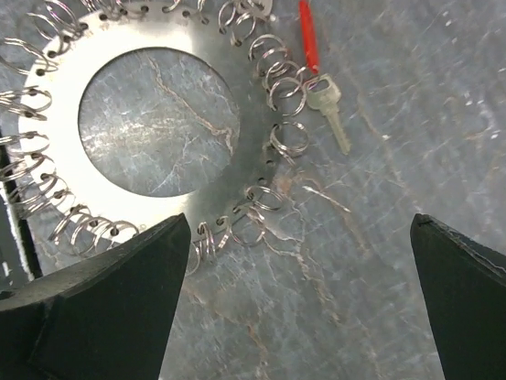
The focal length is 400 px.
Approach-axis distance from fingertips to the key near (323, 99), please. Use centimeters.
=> 11.8 cm
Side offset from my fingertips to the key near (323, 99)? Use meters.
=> right by 0.014 m
